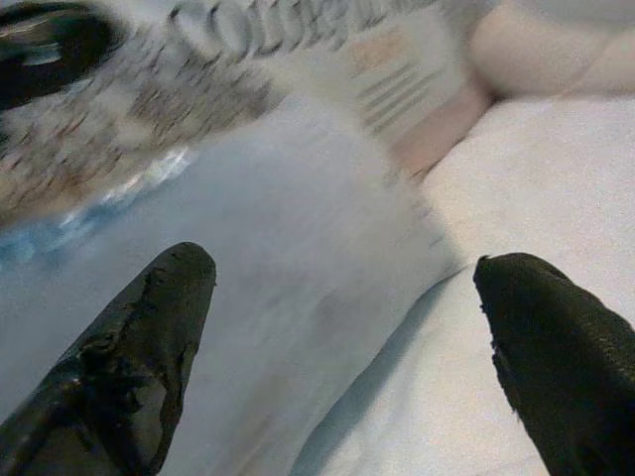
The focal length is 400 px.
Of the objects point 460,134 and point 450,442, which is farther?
point 460,134

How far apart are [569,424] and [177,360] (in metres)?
0.071

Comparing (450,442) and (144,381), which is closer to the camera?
(144,381)

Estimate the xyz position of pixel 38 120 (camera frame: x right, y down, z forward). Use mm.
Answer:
(-197, -81, 279)

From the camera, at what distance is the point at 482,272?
0.328 ft

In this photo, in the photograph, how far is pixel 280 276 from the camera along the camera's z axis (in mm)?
247

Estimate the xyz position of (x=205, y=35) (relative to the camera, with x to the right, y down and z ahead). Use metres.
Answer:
(-0.110, -0.194, 0.386)

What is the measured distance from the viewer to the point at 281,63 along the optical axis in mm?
460

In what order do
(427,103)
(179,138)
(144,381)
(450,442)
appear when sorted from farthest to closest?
(427,103), (179,138), (450,442), (144,381)

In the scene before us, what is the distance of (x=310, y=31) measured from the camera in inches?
19.74

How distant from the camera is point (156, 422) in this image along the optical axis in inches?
2.63

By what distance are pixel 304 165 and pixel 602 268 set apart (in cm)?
30.6

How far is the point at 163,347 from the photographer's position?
7.1 cm

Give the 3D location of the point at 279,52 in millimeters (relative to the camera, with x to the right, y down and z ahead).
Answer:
(-46, -210, 458)

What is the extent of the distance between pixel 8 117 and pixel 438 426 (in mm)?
356

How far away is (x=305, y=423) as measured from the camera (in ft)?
0.803

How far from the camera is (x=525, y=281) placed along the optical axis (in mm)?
83

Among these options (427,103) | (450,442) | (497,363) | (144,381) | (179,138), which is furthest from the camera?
(427,103)

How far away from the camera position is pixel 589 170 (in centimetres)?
56.5

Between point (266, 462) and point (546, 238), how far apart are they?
0.376 metres

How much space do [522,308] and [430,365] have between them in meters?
0.255

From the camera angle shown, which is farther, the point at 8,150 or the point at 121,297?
the point at 8,150
